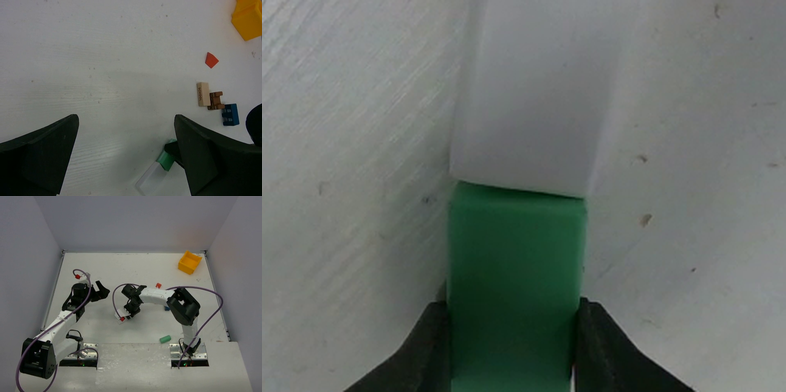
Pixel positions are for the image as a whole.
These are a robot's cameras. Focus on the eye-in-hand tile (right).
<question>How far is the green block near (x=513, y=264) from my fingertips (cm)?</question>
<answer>1.8</answer>
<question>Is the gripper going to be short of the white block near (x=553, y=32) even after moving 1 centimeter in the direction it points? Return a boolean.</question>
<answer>true</answer>
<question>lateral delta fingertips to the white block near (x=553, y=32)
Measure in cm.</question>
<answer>0.7 right</answer>
